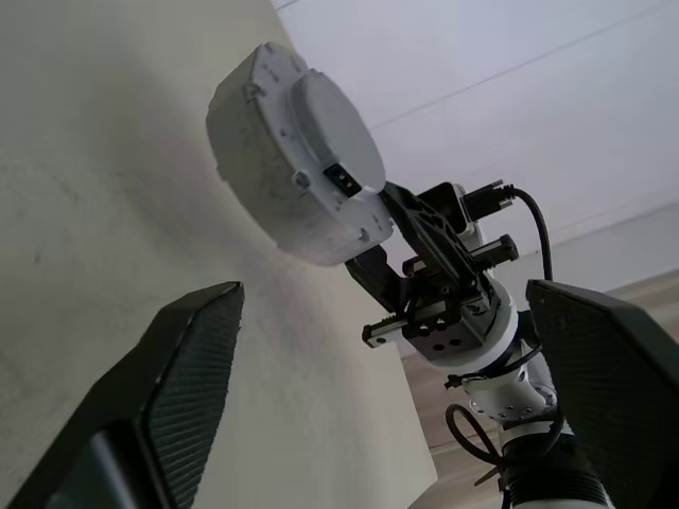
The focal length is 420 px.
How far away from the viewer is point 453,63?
2.450 feet

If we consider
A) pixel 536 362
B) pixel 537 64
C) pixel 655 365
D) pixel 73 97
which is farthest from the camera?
pixel 537 64

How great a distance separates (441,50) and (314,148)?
690 mm

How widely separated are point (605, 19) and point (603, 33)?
22 millimetres

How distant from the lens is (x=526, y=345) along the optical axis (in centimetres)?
26.5

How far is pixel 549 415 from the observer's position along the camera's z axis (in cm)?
28.1

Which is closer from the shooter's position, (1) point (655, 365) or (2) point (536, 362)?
(1) point (655, 365)

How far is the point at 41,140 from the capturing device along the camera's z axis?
14.5 cm

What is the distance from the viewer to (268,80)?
0.148m

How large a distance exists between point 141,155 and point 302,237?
3.90 inches

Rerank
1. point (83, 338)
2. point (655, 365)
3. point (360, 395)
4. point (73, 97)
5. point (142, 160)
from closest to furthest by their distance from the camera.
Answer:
point (655, 365)
point (83, 338)
point (73, 97)
point (142, 160)
point (360, 395)

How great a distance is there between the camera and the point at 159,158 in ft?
0.691

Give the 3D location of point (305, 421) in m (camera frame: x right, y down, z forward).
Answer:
(-0.021, 0.103, 0.259)

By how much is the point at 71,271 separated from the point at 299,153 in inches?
3.32

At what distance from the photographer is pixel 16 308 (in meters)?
0.115

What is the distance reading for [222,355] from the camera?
0.285 feet

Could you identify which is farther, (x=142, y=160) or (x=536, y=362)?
(x=536, y=362)

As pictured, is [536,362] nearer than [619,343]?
No

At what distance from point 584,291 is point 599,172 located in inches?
38.06

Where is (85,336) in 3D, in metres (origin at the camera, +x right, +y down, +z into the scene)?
(-0.080, 0.026, 0.132)

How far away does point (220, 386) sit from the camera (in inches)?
3.34

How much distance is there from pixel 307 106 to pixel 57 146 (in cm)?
9.1

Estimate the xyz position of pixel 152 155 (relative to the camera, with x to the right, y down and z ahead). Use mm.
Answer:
(-91, -49, 205)
